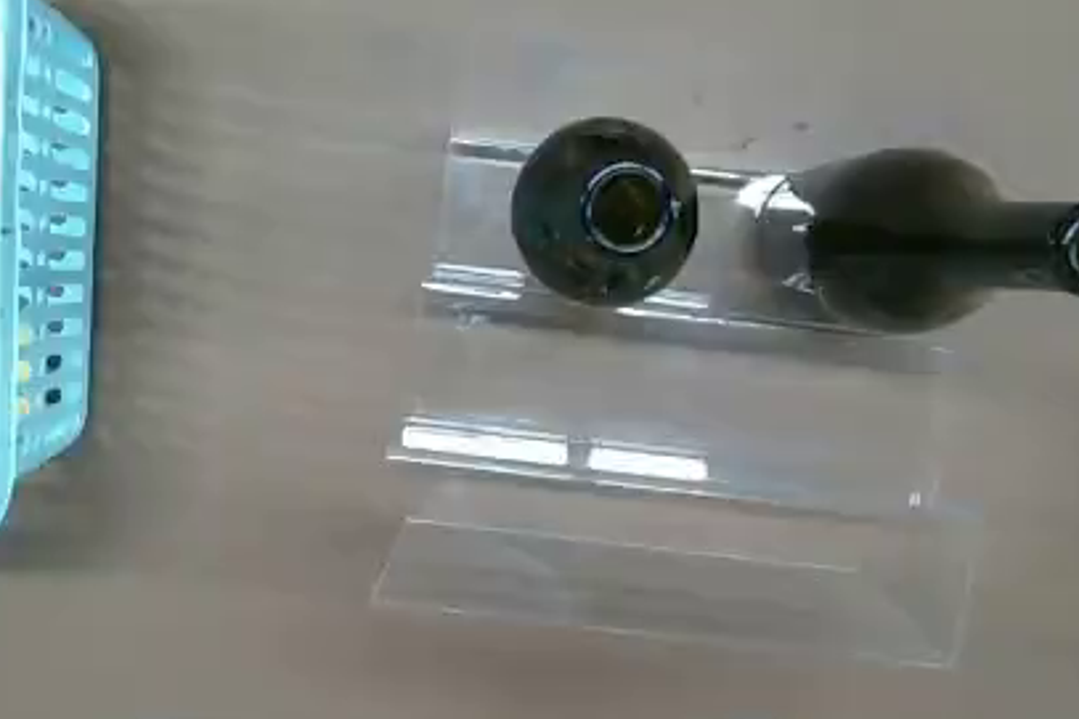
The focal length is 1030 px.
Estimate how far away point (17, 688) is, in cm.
66.0
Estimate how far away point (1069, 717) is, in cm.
65.8
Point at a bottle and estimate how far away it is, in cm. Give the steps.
Pixel: (902, 240)
Endpoints: (938, 151), (962, 317)
Apparent size = sqrt((962 - 938)**2 + (317 - 151)**2) = 168 px
Real size ~ 7.1 cm
Depth = focal length * real size / apparent size = 1030 * 7.1 / 168 = 43.5 cm
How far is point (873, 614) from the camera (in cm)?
64.7
